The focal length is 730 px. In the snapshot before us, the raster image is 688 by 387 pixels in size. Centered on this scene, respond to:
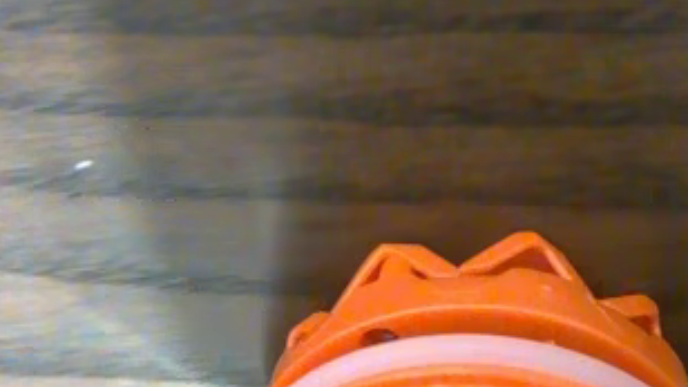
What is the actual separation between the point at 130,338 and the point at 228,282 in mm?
18

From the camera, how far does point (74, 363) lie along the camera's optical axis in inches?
4.19

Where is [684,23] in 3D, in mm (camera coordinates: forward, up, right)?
(66, 17, 33)

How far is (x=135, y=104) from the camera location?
0.279 feet

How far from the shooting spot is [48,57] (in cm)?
8.5

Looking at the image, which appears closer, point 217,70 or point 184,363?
point 217,70

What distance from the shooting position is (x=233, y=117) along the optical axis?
0.273 ft

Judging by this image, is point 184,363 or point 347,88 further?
point 184,363

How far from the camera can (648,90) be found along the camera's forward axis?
2.77 inches

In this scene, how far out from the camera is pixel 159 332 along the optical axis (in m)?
0.100

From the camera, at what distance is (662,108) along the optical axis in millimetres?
71

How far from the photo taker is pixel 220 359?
0.101 metres

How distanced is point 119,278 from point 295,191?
28 millimetres

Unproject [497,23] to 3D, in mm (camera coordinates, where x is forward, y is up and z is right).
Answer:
(71, 17, 15)

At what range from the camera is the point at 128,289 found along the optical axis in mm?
98

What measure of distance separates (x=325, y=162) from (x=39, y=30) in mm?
33

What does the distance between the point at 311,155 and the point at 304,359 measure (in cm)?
2.2

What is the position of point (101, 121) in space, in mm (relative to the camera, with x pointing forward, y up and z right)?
(87, 8, -27)

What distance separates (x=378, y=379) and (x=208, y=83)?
37 millimetres

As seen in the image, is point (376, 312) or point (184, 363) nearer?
point (376, 312)

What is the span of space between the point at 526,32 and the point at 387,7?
0.014m
